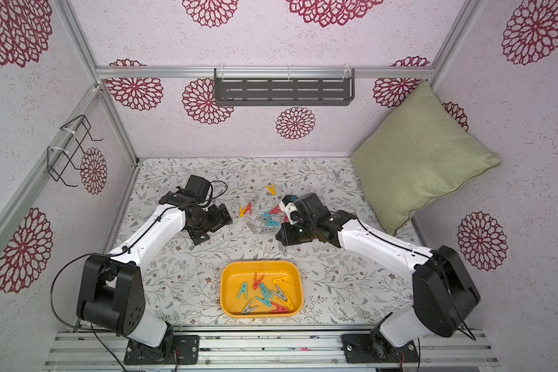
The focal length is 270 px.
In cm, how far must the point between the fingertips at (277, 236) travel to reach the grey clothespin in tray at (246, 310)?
23.9
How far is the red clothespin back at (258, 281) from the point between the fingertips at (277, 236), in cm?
15.8
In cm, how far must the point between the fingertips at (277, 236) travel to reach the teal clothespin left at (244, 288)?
19.3
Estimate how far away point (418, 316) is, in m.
0.489
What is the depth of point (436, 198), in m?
0.868
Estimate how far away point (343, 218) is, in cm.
63.2
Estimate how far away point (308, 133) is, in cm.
120.2
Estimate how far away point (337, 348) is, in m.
0.772
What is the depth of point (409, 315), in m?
0.545
